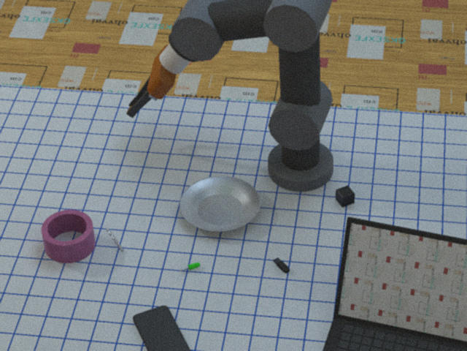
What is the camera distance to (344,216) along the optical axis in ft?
7.900

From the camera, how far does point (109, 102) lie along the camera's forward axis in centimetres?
270.5

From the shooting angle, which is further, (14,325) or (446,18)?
(446,18)

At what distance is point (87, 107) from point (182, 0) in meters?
1.460

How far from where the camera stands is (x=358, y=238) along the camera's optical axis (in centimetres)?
214.4

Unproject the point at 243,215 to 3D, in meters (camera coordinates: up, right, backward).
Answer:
(-0.079, 0.019, -2.411)

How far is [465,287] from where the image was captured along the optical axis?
6.922 ft

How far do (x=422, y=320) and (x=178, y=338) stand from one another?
433mm

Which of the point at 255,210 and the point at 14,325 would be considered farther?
the point at 255,210

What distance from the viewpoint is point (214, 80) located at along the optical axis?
374.7 cm

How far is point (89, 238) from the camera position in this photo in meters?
2.330

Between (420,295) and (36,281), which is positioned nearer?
(420,295)

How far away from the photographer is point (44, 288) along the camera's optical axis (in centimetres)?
228.9

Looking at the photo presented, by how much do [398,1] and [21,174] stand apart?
1.887 metres

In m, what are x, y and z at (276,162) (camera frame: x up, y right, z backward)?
(0.026, 0.088, -2.482)

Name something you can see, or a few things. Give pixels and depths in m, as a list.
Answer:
- cube (344, 196): 2.411 m
- plate (220, 203): 2.442 m

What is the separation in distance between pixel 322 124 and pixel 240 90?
134.6 cm

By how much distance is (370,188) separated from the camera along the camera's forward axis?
246.8 centimetres
